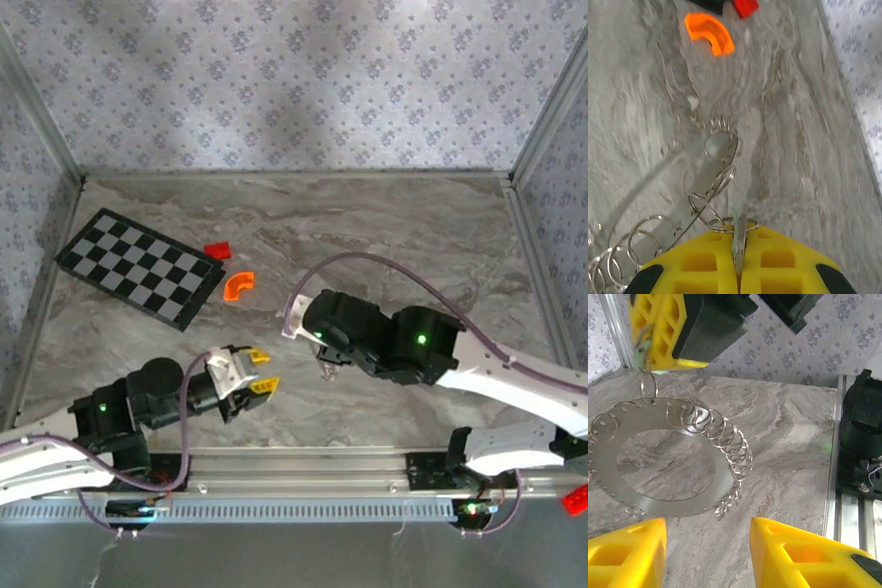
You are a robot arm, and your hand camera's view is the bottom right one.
- to reach the key at (x=642, y=356) the gripper should move how much each direction in its frame
a. 41 mm right, 55 mm up, 91 mm forward b. 41 mm left, 55 mm up, 91 mm forward c. 41 mm right, 55 mm down, 91 mm forward d. 41 mm left, 55 mm down, 91 mm forward
- b
